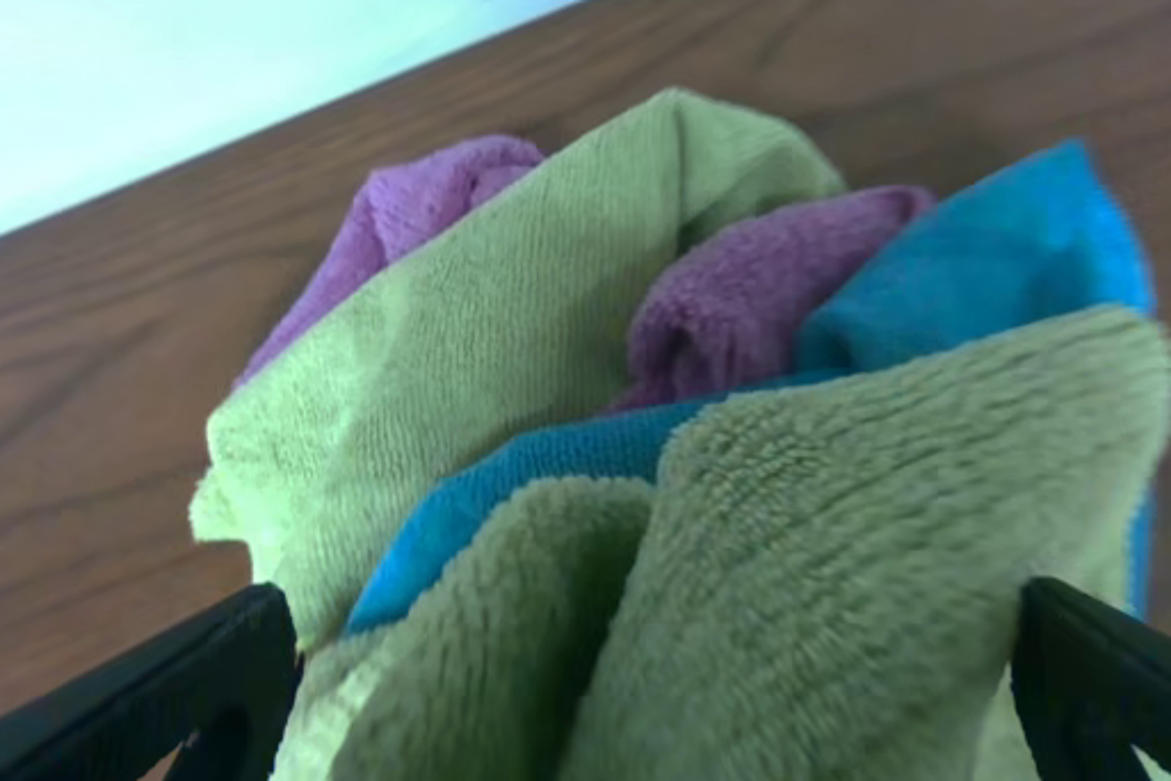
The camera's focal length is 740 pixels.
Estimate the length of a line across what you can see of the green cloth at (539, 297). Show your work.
True size: about 18.0 cm
Endpoints: (247, 543), (758, 115)
Size in pixels = sqrt((758 - 247)^2 + (543 - 115)^2) = 667 px
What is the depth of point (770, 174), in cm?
17.6
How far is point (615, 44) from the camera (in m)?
0.28
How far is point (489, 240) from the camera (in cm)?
17.6
